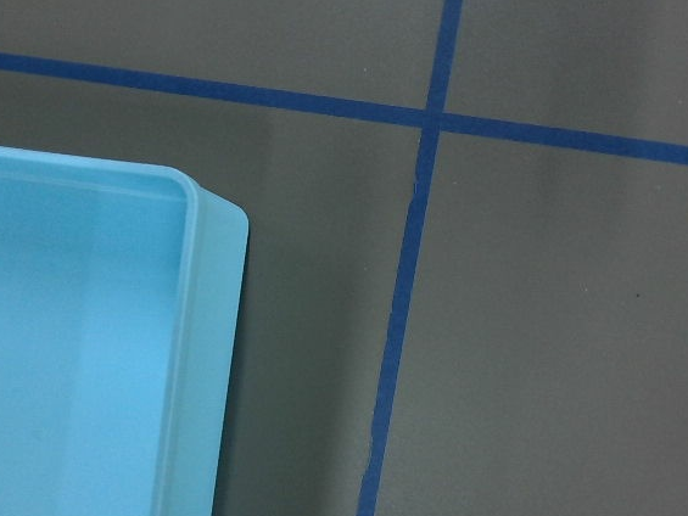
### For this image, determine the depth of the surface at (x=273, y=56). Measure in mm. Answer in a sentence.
The camera sees the surface at (x=273, y=56) at a depth of 335 mm.

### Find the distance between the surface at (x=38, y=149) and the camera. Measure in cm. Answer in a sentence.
From the lens, the surface at (x=38, y=149) is about 35.3 cm away.

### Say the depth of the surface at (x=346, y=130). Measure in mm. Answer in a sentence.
The camera sees the surface at (x=346, y=130) at a depth of 330 mm.

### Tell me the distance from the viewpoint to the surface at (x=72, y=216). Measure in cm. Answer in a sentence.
The camera sees the surface at (x=72, y=216) at a depth of 34.9 cm.

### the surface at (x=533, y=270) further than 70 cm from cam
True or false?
False.

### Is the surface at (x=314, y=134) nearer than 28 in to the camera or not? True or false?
True.

